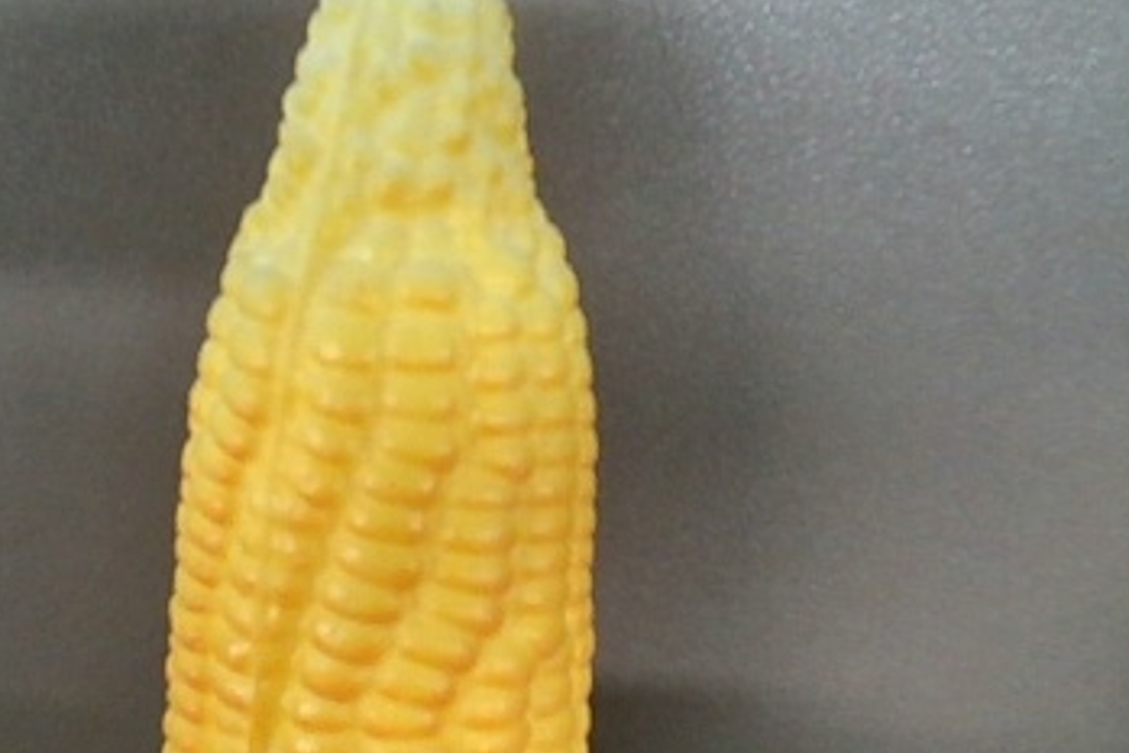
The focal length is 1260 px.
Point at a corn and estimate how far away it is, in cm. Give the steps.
Pixel: (380, 612)
Endpoints: (180, 532), (590, 551)
Span in pixels = sqrt((590 - 180)^2 + (551 - 532)^2) = 410 px
Real span: about 4.1 cm
Depth = focal length * real span / span in pixels = 1260 * 4.1 / 410 = 12.6 cm
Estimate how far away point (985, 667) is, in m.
0.15
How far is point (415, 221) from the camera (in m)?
0.11
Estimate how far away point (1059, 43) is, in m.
0.13
